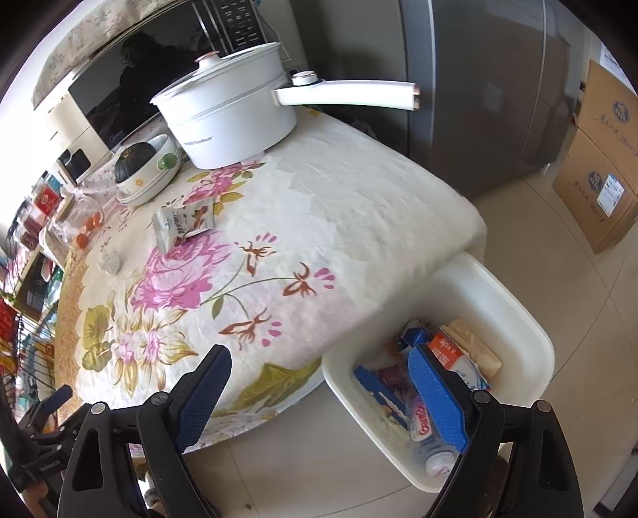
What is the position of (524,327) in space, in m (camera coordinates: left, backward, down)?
(-0.248, -0.218, 0.058)

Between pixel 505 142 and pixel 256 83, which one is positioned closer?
pixel 256 83

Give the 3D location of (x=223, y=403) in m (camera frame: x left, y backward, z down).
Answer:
(0.090, -0.196, 0.114)

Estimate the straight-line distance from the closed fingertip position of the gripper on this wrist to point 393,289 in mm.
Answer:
109

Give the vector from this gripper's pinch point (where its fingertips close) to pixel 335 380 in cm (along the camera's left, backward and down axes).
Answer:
(-1.4, -10.5, 6.5)

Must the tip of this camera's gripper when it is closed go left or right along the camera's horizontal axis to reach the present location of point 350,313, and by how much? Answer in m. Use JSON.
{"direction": "right", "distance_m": 0.025}

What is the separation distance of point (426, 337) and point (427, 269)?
21.9cm

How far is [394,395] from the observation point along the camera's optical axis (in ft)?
1.05

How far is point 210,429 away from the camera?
0.25m

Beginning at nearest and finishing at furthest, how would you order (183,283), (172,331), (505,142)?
(172,331) < (183,283) < (505,142)

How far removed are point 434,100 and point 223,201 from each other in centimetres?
37.6

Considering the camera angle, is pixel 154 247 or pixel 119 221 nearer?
pixel 154 247

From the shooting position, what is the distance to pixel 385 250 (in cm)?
23.3

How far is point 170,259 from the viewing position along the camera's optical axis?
29.5 centimetres

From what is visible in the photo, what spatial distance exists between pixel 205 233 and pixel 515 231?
75.5 centimetres

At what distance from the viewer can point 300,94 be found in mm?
276

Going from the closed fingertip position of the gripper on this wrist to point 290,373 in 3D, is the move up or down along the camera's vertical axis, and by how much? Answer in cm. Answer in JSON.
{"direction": "down", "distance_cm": 4.7}

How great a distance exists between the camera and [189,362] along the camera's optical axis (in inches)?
8.55

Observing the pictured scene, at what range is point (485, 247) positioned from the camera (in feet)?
1.74

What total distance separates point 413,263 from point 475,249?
11.9 cm

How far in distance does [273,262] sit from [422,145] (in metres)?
0.37

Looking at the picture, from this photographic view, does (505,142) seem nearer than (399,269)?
No

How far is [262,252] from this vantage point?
0.26 metres

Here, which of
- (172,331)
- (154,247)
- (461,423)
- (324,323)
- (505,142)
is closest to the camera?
(461,423)

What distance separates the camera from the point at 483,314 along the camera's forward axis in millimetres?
285

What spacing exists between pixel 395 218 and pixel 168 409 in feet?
0.83

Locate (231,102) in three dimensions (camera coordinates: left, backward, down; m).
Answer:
(0.126, -0.260, -0.250)
